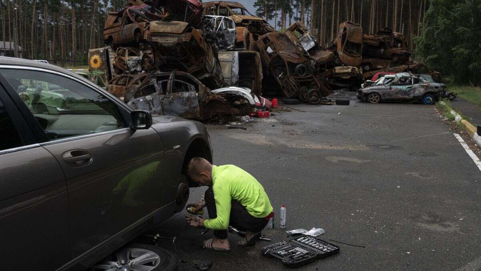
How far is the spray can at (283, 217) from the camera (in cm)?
452.7
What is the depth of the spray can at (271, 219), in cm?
457.2
